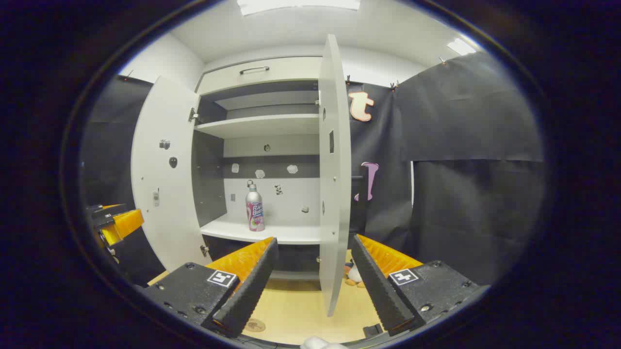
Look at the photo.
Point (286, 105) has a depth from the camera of seventy-three centimetres.
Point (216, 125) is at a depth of forty-seven centimetres.
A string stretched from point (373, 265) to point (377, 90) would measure one hundred thirty-three centimetres.
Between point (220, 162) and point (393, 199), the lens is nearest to point (220, 162).
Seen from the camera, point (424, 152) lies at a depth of seventy-five centimetres.
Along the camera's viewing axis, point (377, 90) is ninety-six centimetres out.
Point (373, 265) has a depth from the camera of nine centimetres.
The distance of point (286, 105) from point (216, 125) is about forty centimetres.
